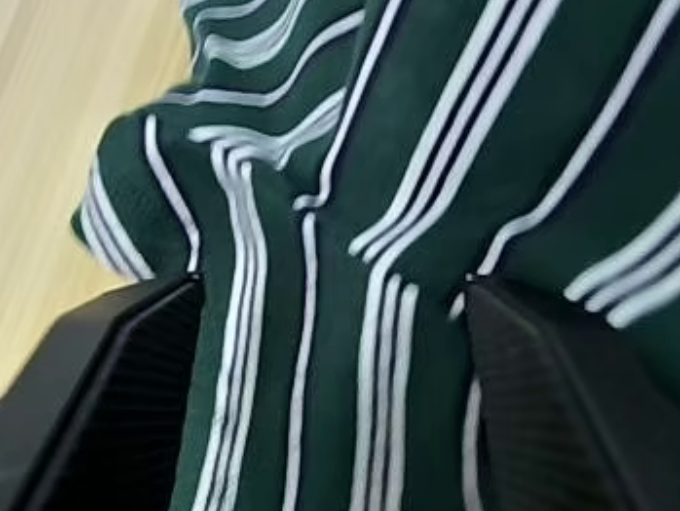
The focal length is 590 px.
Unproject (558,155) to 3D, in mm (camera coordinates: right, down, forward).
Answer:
(35, -16, 95)

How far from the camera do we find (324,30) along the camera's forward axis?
0.131 metres

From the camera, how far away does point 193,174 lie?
129 mm

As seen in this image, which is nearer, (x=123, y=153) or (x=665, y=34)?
(x=665, y=34)

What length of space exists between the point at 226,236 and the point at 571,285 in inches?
2.69

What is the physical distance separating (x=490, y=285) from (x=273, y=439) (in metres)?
0.050

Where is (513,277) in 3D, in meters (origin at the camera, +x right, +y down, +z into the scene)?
(0.026, 0.003, 0.092)

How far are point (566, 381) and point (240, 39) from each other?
0.119 meters

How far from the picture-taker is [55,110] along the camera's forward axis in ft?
0.744

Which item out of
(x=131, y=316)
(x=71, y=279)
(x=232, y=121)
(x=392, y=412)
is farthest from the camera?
(x=71, y=279)

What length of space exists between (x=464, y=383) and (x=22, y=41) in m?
0.271

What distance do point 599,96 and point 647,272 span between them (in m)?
0.027

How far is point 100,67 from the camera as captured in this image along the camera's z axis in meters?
0.215

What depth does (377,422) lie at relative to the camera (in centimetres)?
9.9

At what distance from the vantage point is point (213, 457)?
0.115 metres

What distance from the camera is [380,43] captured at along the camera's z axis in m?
0.111

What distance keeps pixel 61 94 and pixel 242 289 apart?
158 mm

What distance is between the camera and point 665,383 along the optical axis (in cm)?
7.7

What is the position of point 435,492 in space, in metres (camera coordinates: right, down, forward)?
(0.014, 0.036, 0.093)

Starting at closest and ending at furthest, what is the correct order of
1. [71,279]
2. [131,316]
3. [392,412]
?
[131,316], [392,412], [71,279]

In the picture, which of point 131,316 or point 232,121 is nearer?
point 131,316

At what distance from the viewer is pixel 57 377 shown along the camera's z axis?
0.063 meters

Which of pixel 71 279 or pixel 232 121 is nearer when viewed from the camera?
pixel 232 121
